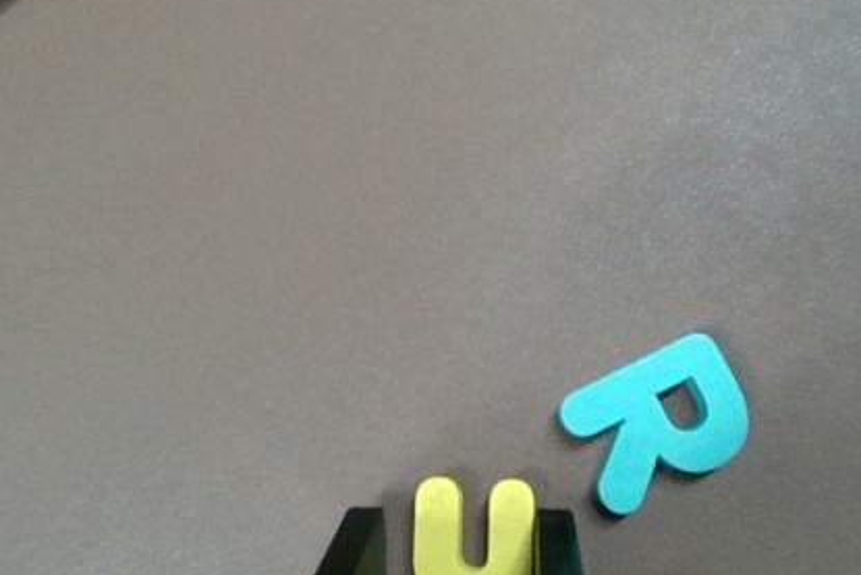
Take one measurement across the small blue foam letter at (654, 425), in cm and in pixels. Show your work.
Physical size ~ 2.9 cm
Edge pixels: (608, 449), (738, 384)
Size in pixels = sqrt((738 - 608)**2 + (449 - 384)**2) = 145 px
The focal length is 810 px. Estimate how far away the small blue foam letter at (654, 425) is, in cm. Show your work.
Depth = focal length * physical size / size in pixels = 810 * 2.9 / 145 = 16.2 cm
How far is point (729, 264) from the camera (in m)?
0.17
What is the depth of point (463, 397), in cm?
16.6
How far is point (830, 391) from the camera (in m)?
0.16
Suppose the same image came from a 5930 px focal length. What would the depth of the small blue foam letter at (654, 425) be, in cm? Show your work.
Depth = focal length * physical size / size in pixels = 5930 * 2.9 / 145 = 118.6 cm
